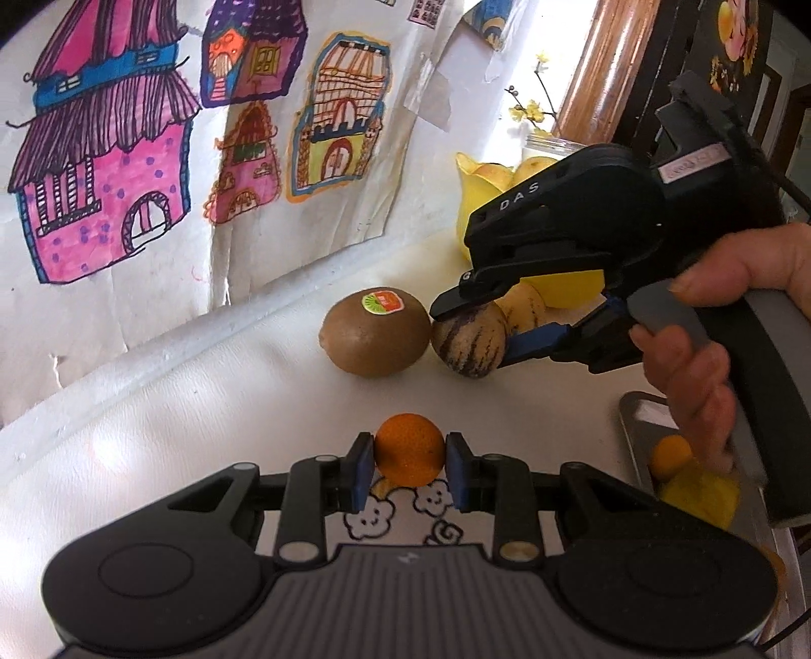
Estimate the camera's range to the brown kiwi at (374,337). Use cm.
19.8
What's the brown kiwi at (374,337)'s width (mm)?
61
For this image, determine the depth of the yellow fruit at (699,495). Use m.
0.158
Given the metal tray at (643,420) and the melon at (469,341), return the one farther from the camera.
metal tray
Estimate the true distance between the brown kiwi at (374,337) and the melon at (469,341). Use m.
0.053
